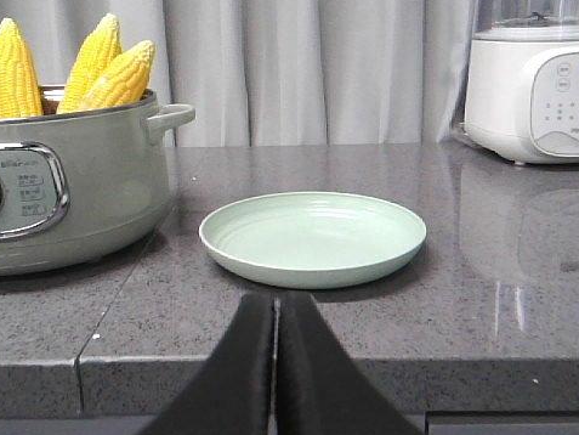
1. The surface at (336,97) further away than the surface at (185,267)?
Yes
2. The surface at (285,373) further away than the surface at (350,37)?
No
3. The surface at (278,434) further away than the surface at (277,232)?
No
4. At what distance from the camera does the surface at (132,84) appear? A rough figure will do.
I'd estimate 572 mm.
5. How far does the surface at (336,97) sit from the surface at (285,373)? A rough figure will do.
Close to 916 mm.
